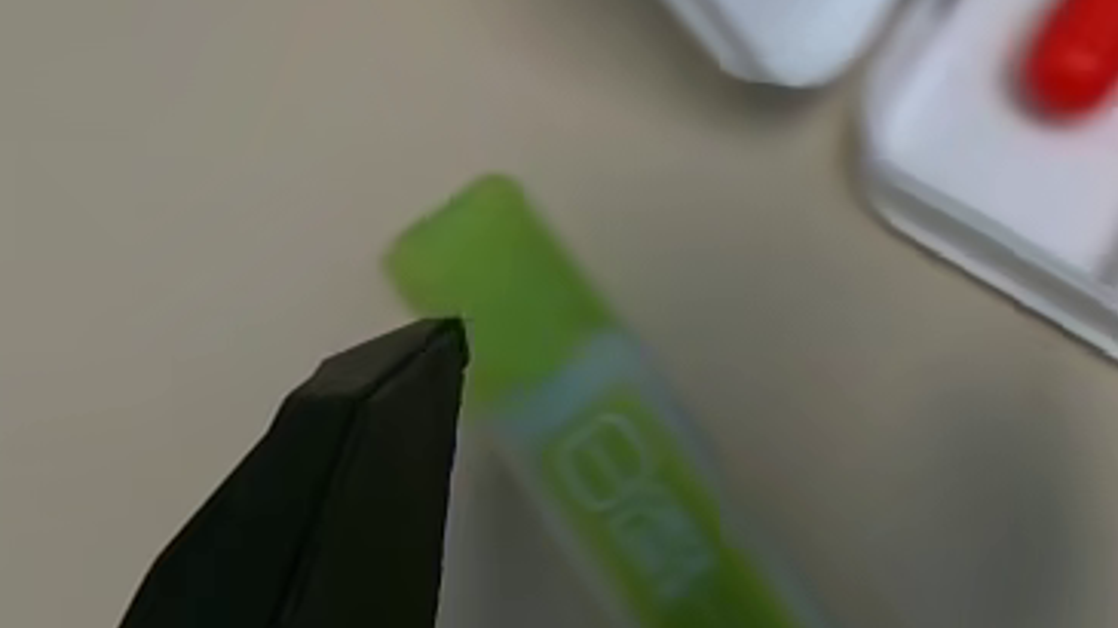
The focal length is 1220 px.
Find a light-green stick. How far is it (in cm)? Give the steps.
Pixel: (650, 516)
Edge pixels: (577, 565), (712, 474)
Size in the image = √((712 - 577)² + (565 - 474)²) = 163 px
Real size ≈ 2.3 cm
Depth = focal length · real size / size in the image = 1220 · 2.3 / 163 = 17.2 cm
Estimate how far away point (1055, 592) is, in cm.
16.9
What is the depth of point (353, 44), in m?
0.206
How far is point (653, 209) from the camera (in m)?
0.192
